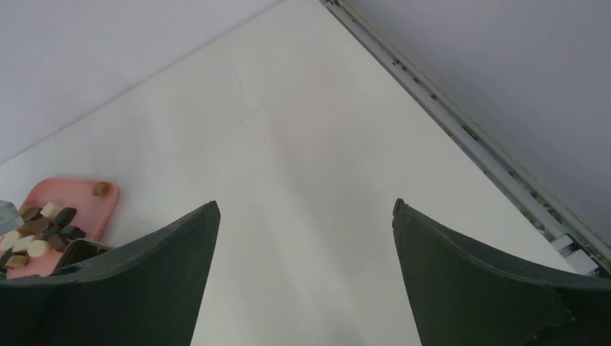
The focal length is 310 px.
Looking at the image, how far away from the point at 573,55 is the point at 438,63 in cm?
19.4

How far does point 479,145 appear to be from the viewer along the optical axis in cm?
42.7

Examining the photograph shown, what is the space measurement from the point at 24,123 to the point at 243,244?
57.4 centimetres

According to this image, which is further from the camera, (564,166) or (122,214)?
(122,214)

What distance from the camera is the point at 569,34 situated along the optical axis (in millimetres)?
271

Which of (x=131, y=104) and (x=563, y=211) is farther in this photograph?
(x=131, y=104)

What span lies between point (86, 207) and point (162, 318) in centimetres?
56.7

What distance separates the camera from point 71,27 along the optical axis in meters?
0.54

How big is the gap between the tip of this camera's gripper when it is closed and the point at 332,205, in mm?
265

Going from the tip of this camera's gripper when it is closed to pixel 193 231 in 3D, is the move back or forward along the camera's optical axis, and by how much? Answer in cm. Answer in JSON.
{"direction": "back", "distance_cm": 3.5}

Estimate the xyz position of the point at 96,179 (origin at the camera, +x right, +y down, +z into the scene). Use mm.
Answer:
(-390, 11, 566)

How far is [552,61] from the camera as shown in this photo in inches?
11.76

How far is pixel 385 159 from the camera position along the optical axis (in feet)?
1.38

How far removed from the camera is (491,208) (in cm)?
35.5

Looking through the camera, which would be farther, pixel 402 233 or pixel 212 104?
pixel 212 104

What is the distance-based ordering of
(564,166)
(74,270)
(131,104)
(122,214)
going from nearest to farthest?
(74,270)
(564,166)
(122,214)
(131,104)

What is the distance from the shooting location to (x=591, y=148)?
30.9 cm

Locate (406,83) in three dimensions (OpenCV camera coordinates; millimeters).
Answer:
(156, -142, 494)

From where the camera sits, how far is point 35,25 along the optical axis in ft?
1.71

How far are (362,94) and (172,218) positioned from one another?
1.149 ft

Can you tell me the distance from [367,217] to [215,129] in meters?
0.31

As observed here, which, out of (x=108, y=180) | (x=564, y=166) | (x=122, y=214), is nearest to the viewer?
(x=564, y=166)

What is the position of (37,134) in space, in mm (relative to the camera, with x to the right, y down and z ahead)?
(-581, -83, 661)

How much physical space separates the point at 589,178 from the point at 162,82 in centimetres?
70.9

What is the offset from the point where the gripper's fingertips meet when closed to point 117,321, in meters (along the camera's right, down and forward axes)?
(-0.041, 0.016, -0.080)

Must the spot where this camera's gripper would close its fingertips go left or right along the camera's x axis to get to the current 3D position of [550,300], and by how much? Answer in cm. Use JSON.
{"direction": "right", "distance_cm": 4.3}

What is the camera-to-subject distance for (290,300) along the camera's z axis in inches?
14.60
